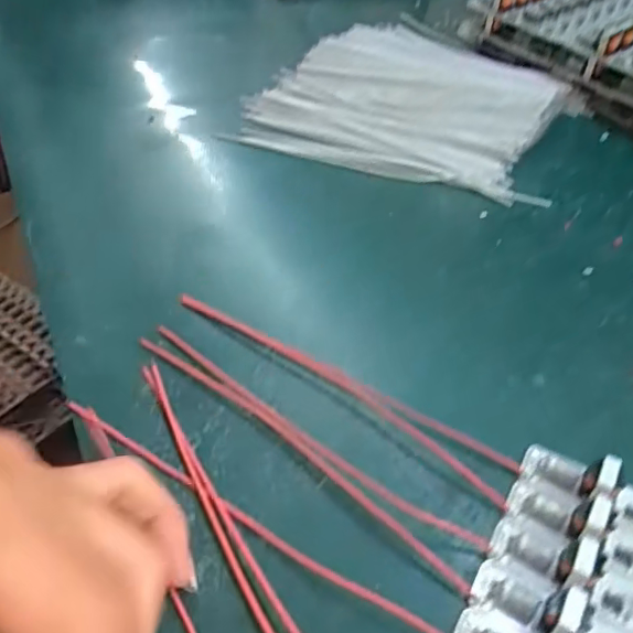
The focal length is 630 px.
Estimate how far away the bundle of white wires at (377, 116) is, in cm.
33.6
